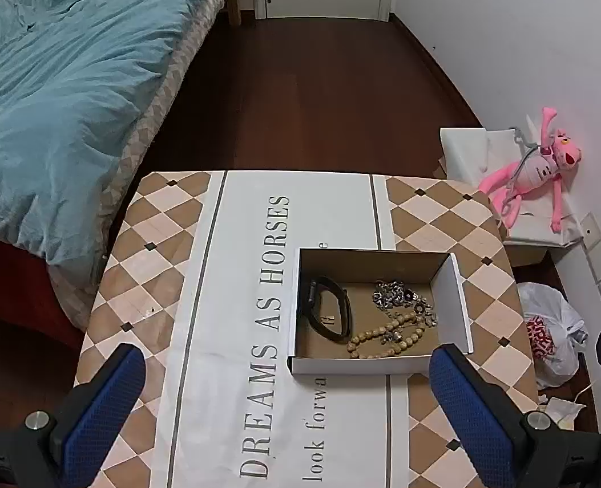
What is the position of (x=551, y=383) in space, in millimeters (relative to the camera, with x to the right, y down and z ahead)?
(656, 359, 686)

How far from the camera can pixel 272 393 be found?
34.8 cm

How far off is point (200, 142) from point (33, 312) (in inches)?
35.91

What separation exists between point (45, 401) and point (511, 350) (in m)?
1.041

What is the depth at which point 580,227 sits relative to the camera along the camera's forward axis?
2.401ft

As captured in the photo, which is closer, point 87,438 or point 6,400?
point 87,438

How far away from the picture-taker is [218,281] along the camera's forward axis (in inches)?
16.70

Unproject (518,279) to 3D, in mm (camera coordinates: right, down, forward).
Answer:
(655, 106, 901)

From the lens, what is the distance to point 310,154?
1.214m

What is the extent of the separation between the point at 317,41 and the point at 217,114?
0.922m

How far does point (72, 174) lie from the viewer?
40.1cm

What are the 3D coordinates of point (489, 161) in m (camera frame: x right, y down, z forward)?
(0.578, -0.250, 0.939)

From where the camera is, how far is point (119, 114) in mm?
515

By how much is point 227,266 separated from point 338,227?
0.158m

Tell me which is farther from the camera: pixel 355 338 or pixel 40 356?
pixel 40 356

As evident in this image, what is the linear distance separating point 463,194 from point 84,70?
0.710 m

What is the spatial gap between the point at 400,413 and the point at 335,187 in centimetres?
32.8

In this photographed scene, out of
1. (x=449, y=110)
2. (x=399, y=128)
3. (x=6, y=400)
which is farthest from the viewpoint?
(x=449, y=110)

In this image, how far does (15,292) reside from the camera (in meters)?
0.482

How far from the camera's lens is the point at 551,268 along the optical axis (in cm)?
87.3

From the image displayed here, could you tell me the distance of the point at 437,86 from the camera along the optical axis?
5.133 ft

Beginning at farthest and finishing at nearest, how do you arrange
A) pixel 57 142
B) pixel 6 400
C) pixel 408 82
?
pixel 408 82 > pixel 6 400 > pixel 57 142

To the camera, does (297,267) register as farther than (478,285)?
No
